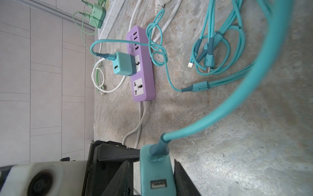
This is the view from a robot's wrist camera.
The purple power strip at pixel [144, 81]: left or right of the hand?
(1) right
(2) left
(2) left
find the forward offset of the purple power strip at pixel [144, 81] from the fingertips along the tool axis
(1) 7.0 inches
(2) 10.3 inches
(1) 7.0 inches
